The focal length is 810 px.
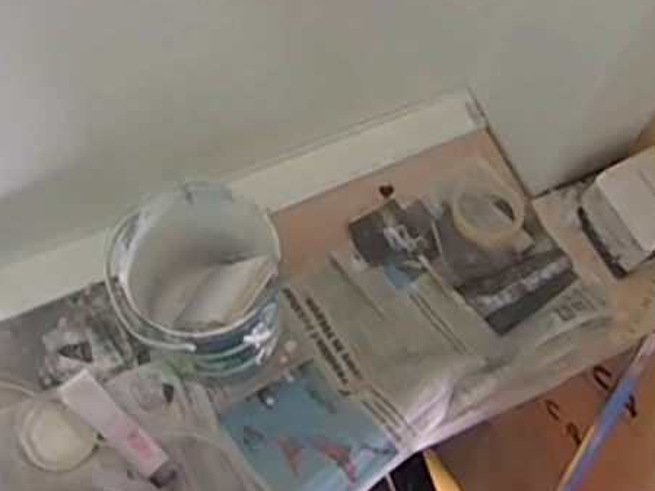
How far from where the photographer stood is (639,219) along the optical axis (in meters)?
1.005

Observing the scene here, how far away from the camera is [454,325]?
1.021m

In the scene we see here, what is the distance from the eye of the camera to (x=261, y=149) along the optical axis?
3.674ft

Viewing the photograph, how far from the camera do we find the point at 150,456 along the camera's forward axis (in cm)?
94.4

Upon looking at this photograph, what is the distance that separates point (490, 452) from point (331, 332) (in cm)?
96.2

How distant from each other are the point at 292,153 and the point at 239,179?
3.25 inches

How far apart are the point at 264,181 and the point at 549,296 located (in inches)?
16.65

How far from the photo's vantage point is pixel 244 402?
1.012 m

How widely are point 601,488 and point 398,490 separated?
45.5cm

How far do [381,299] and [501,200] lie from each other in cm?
22.0

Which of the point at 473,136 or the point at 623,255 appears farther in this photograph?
the point at 473,136

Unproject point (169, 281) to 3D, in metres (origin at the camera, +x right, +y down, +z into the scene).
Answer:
(-0.191, 0.044, 0.982)

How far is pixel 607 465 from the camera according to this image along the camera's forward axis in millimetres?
1763

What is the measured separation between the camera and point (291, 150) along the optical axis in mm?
1140

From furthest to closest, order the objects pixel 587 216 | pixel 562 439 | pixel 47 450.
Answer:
pixel 562 439, pixel 587 216, pixel 47 450

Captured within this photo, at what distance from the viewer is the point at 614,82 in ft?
2.961

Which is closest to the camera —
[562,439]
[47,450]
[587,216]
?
[47,450]

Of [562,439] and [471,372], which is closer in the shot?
[471,372]

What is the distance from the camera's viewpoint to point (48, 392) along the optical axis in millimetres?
989

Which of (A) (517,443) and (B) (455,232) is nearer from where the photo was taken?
(B) (455,232)

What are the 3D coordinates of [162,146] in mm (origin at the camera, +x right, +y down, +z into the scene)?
(-212, -128, 1049)

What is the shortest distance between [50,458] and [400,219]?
1.766 feet

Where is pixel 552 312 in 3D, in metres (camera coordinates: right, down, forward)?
(0.286, 0.085, 1.033)
